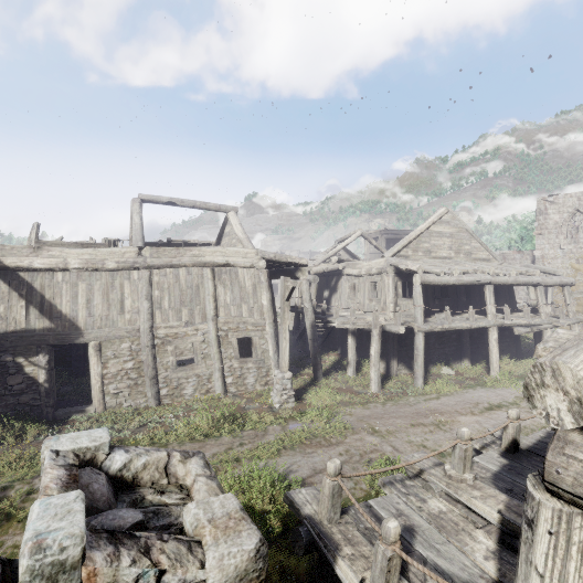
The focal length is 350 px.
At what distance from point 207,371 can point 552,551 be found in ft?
42.1

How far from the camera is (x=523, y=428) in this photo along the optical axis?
11432 mm

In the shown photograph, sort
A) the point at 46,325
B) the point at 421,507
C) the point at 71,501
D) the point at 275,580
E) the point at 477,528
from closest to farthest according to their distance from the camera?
1. the point at 71,501
2. the point at 477,528
3. the point at 421,507
4. the point at 275,580
5. the point at 46,325

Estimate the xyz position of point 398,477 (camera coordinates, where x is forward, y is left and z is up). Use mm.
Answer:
(5869, -1733, -2996)

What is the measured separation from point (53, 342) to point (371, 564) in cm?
1203

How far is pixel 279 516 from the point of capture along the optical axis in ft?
24.0

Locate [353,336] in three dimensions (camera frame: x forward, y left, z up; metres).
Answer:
(17.31, -3.06, -2.14)

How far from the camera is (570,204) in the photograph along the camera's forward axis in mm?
27968

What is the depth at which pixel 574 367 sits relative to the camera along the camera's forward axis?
2211 millimetres

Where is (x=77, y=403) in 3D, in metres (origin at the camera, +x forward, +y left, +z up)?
(13.48, 7.87, -4.10)

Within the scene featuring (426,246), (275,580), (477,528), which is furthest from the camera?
(426,246)

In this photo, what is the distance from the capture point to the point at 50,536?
2071 millimetres

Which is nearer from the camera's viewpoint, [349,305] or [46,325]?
[46,325]

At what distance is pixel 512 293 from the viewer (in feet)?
70.5

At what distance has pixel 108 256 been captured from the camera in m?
12.9

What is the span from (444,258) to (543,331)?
6629 mm

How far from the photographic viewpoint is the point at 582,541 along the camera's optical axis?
2.29 m

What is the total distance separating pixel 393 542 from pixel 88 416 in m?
11.9

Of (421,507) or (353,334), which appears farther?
(353,334)

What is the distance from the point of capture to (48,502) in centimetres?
234

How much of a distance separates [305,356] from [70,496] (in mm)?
19346

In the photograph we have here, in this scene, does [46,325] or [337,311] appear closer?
[46,325]

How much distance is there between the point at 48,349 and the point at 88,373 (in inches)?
319
